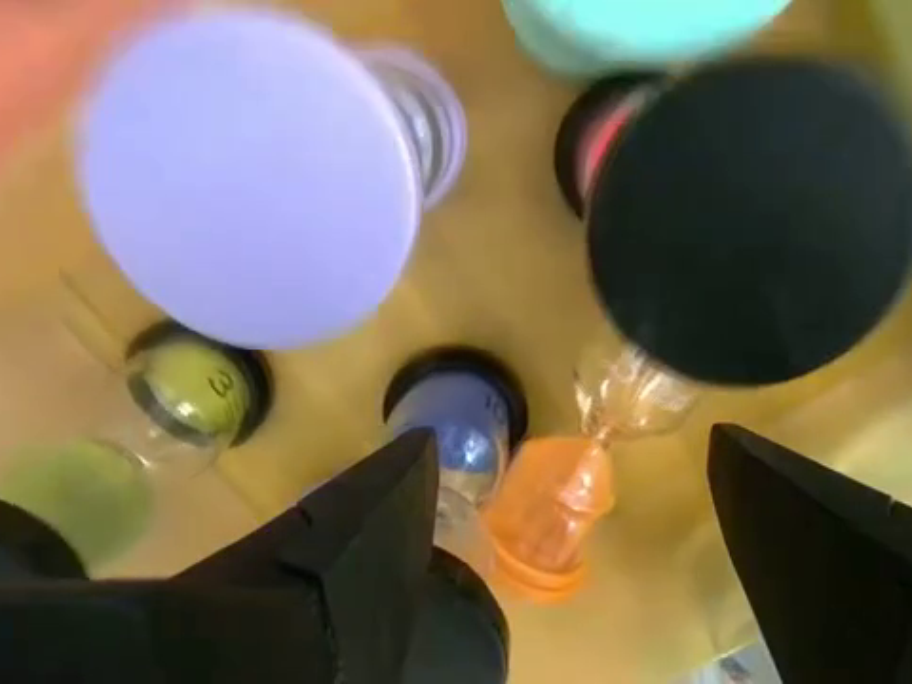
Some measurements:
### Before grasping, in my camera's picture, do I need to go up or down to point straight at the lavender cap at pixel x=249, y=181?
up

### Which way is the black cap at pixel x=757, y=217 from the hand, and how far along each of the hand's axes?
right by 19 millimeters, then up by 43 millimeters, then back by 16 millimeters

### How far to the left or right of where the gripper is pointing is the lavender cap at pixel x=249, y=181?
left by 45 millimeters

